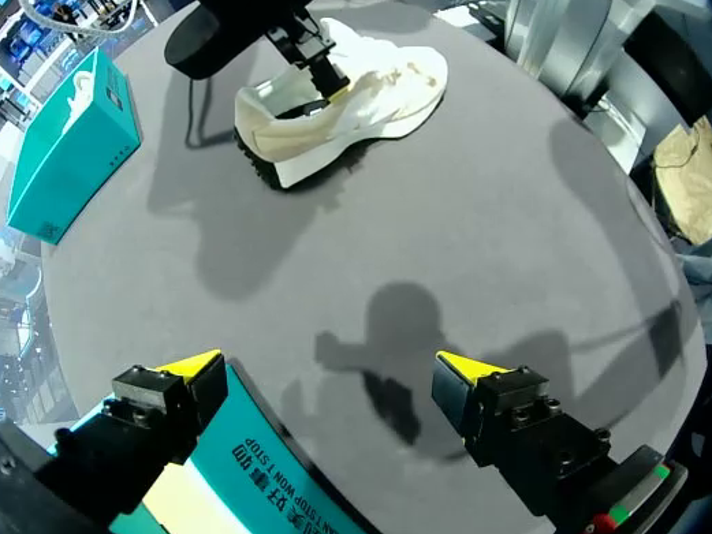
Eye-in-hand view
<question>Let me know the depth of point (567,264).</question>
<answer>0.279 m</answer>
<question>How far off is point (157,246) from whoever took this picture?</question>
<answer>0.322 m</answer>
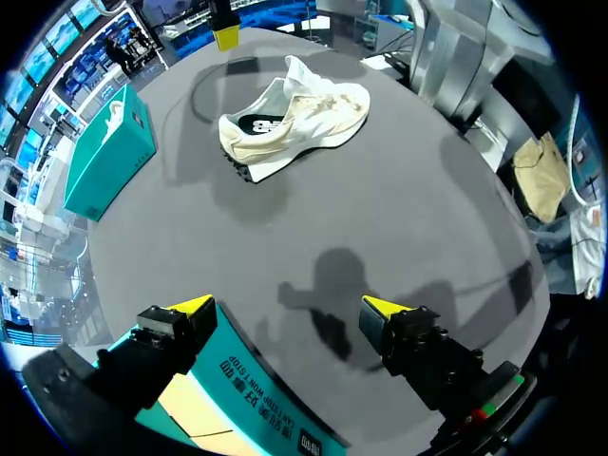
<question>Let me know the depth of point (179,312).</question>
<answer>0.069 m</answer>
<question>How far off is point (172,184) from whoever took this picture?</question>
<answer>0.357 m</answer>
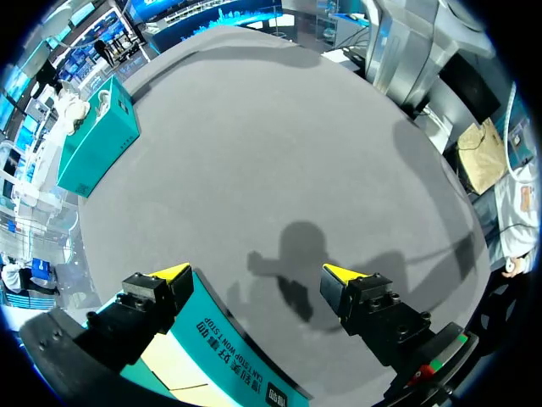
<question>Let me know the depth of point (353,76).</question>
<answer>0.370 m</answer>
<question>How far off is point (116,259) from whoever took this picture?</question>
<answer>0.305 m</answer>
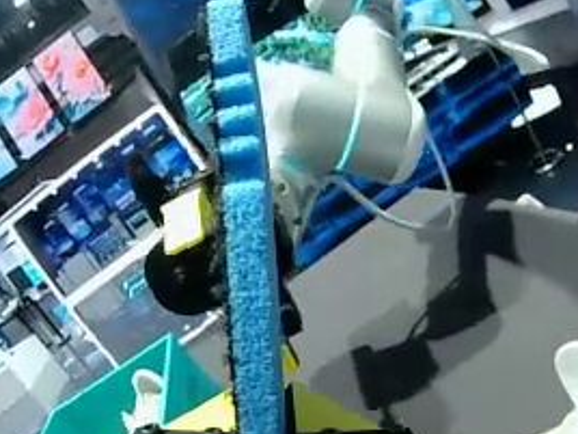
<question>Let me know the depth of point (173,57).</question>
<answer>2.434 m</answer>
<question>How far off is point (559,70) from whoever took this picture?</question>
<answer>3.378 m</answer>
